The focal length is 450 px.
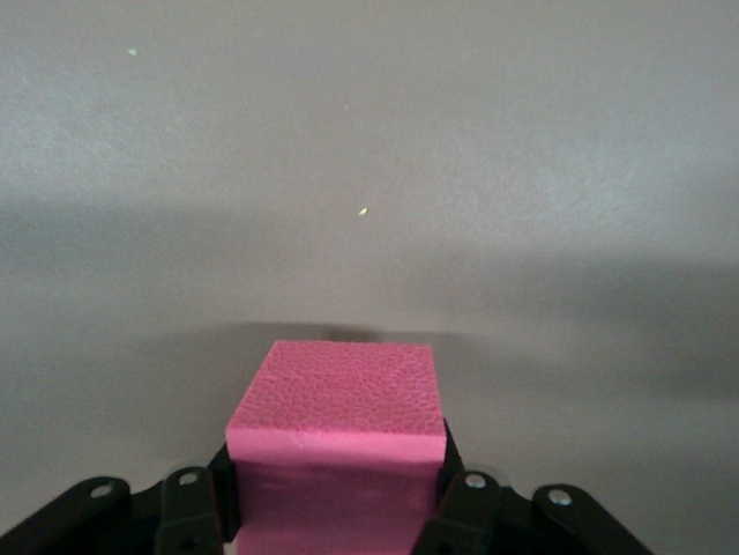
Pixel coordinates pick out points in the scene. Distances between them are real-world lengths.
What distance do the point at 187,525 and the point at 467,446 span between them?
0.557 ft

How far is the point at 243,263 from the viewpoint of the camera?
20.8 centimetres

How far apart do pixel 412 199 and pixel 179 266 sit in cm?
11.3

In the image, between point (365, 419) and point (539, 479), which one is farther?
point (539, 479)

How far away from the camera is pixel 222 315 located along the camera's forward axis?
21.1 centimetres

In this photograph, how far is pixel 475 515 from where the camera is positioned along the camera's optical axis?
0.10 m

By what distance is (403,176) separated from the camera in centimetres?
20.7

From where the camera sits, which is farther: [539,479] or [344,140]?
[539,479]

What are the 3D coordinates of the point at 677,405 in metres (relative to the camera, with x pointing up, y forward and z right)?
(-0.065, 0.236, 0.162)

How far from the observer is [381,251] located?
21.2 cm

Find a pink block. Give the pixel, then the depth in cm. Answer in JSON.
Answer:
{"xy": [337, 399], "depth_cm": 13.5}

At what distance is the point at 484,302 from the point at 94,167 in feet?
0.62

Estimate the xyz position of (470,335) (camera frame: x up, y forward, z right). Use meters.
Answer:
(-0.026, 0.222, 0.048)

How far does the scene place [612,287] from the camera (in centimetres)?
22.3

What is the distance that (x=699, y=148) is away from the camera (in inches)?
8.47

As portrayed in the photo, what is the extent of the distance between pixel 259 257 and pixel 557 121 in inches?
6.02

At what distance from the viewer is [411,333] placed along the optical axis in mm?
219

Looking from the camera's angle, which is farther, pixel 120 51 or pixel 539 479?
pixel 539 479
